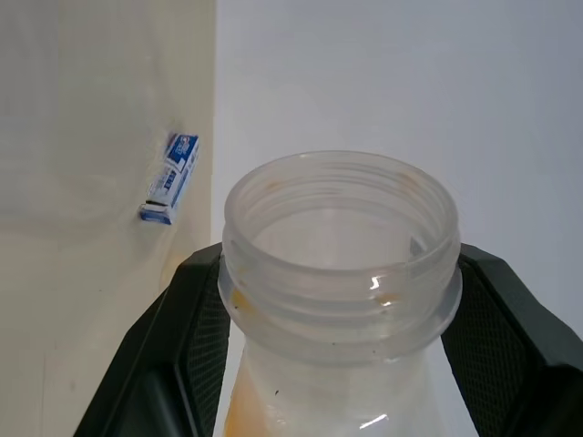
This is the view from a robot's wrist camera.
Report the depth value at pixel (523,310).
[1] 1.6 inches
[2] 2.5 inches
[2] 2.5 inches
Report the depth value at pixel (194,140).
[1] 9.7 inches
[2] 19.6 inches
[2] 19.6 inches
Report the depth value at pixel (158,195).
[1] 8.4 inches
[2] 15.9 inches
[2] 15.9 inches
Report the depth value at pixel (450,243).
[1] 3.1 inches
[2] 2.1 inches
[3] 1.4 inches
[1] 3.1 inches
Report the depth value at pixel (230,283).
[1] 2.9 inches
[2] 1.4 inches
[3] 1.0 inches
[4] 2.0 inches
[1] 2.9 inches
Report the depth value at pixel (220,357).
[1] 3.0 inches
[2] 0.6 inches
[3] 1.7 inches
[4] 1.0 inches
[1] 3.0 inches
